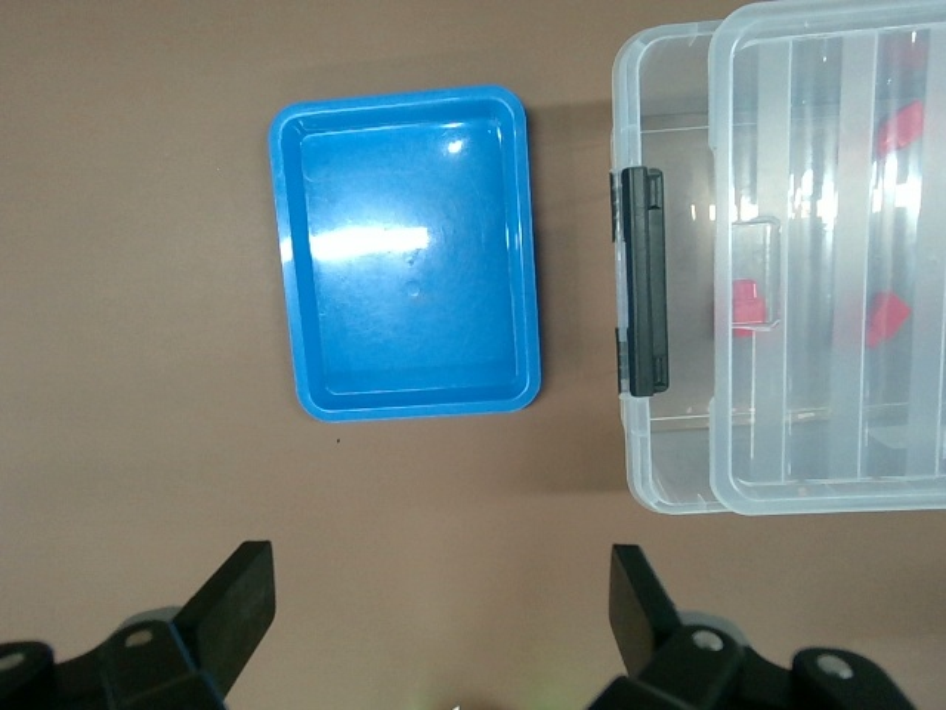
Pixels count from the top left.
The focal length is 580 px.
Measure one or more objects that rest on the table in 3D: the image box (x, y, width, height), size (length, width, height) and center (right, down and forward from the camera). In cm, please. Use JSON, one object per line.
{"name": "blue plastic tray", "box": [269, 87, 272, 335], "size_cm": [32.8, 26.2, 2.9], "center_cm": [-6.7, -9.9, 60.8]}

